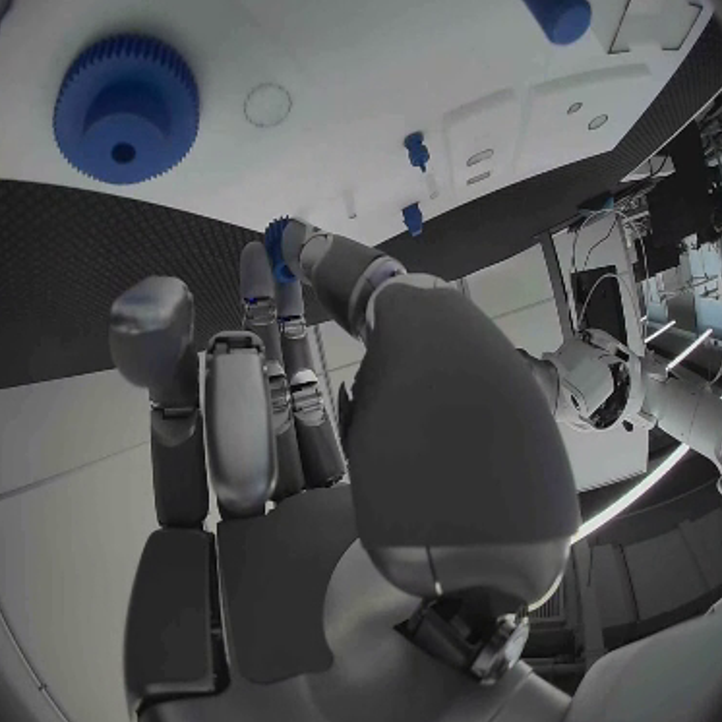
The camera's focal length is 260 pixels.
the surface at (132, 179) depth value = 7.3 cm
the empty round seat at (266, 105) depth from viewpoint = 9.7 cm
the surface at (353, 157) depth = 16.1 cm
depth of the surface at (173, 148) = 8.0 cm
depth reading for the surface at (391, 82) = 10.4 cm
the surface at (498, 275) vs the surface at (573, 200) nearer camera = The surface at (573, 200)
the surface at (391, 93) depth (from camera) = 11.2 cm
